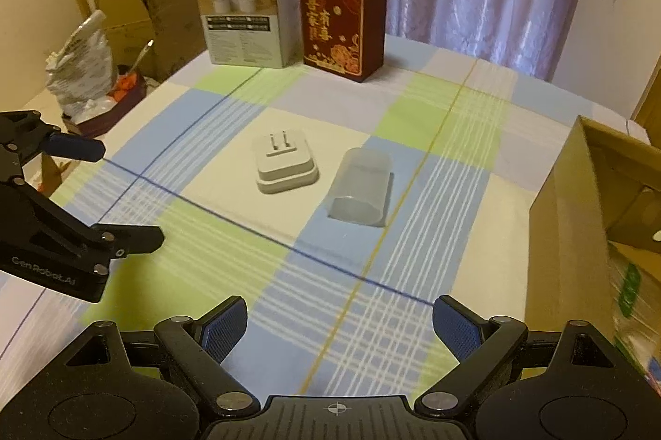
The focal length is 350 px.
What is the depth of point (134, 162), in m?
0.387
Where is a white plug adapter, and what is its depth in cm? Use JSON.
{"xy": [286, 168], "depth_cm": 33.9}
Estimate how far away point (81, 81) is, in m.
0.846
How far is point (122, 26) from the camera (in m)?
0.877
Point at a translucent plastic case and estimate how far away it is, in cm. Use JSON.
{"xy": [361, 192], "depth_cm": 34.8}
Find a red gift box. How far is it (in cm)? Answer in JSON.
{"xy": [342, 23], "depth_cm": 40.9}
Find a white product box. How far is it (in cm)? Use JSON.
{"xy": [248, 14], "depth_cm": 43.0}
